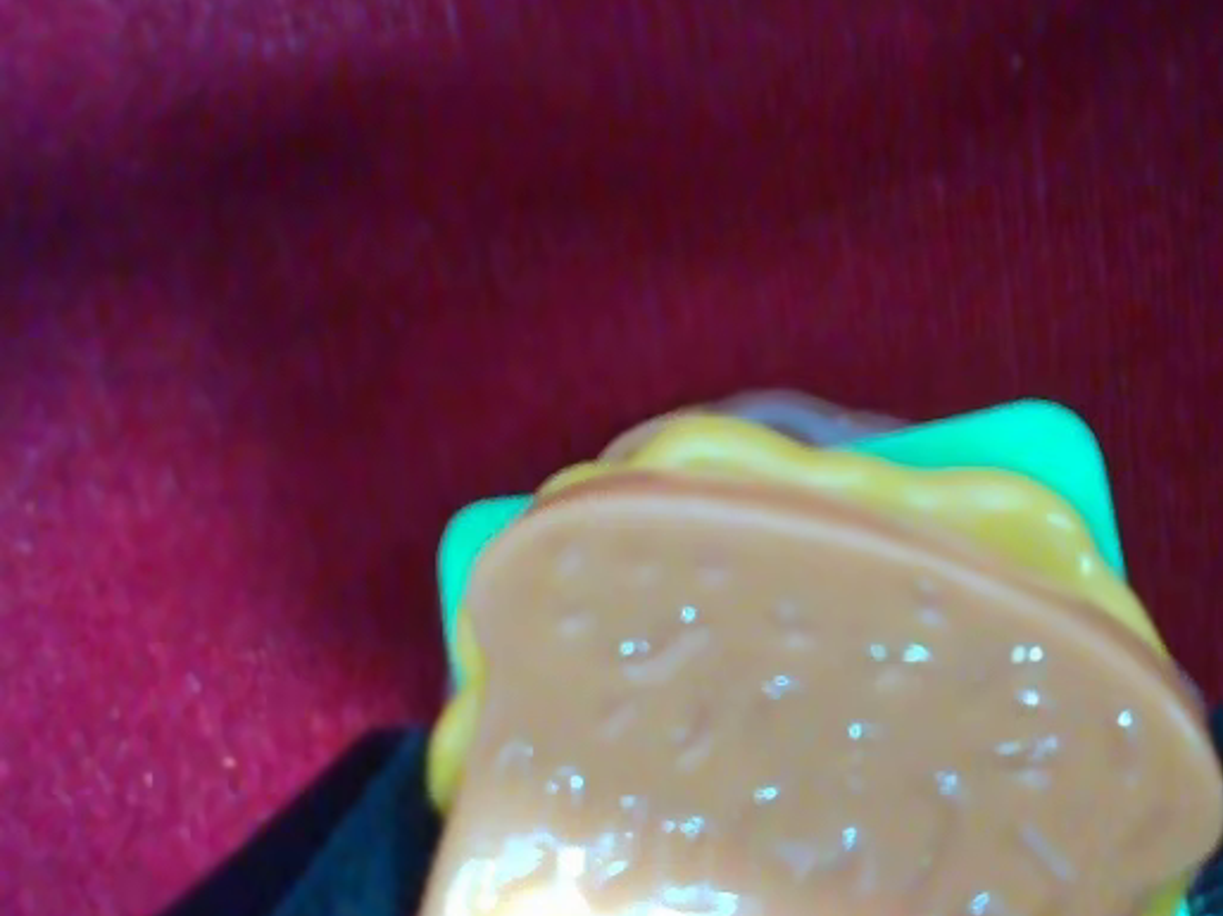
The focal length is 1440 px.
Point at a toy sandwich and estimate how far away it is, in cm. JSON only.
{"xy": [817, 736], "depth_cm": 9.0}
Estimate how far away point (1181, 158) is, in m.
0.11
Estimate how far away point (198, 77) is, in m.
0.11
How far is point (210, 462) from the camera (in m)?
0.12
